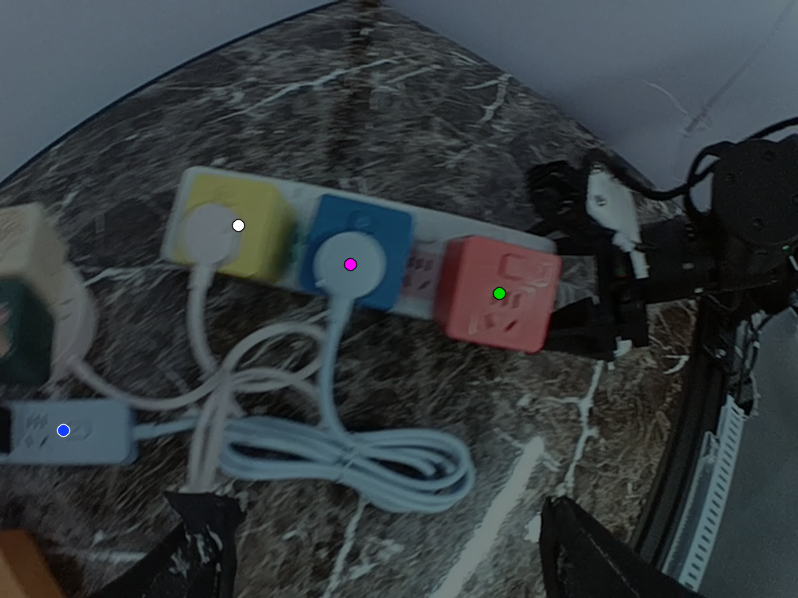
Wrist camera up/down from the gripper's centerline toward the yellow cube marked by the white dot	Up
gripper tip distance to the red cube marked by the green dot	0.16m
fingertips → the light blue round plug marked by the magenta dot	0.16m
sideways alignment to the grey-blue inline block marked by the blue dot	Left: 0.23m
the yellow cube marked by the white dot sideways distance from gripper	Left: 0.09m
